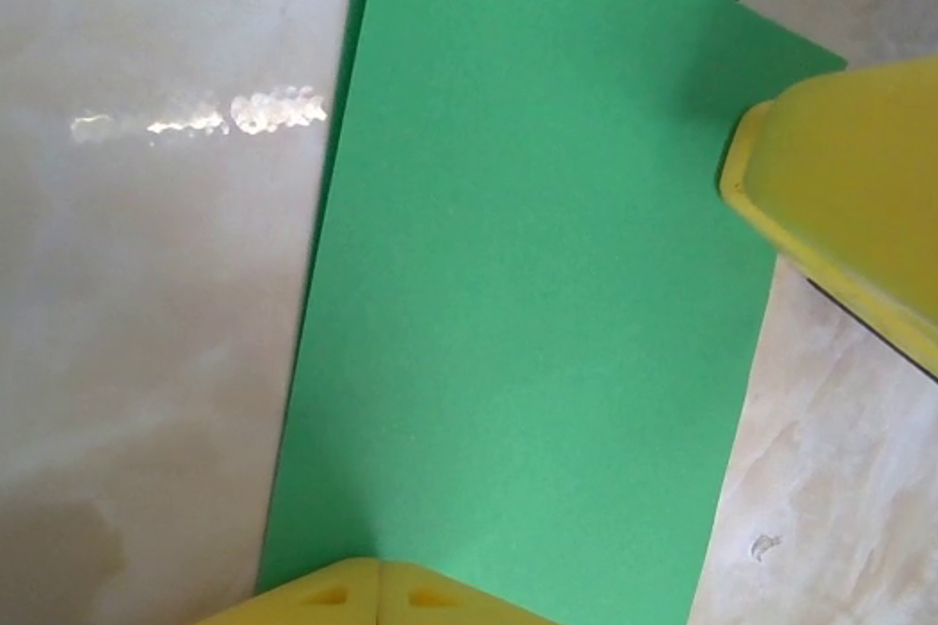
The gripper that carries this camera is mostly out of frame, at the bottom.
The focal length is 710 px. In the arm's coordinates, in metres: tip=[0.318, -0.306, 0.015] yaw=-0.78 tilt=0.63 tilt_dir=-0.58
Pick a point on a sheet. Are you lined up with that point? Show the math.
Sheet: at (528, 298)
Where the gripper would land, going straight down: (375, 592)
Error right in the image ~ 0.024 m
Error up in the image ~ 0.037 m
Image right, in the arm's axes = (cos(yaw), sin(yaw)) = (cos(-0.78), sin(-0.78)) = (0.711, -0.703)
Image up, in the arm's axes = (-sin(yaw), cos(yaw)) = (0.703, 0.711)
Move = error right * image right + error up * image up = 0.024 * (0.711, -0.703) + 0.037 * (0.703, 0.711) = (0.043, 0.009) m
New position = tip + move = (0.318, -0.306) + (0.043, 0.009) = (0.361, -0.297) m
Distance to move = sqrt(0.043**2 + 0.009**2) = 0.044 m
Lined up (within 0.02 m)? 0.044 >= 0.02, so no
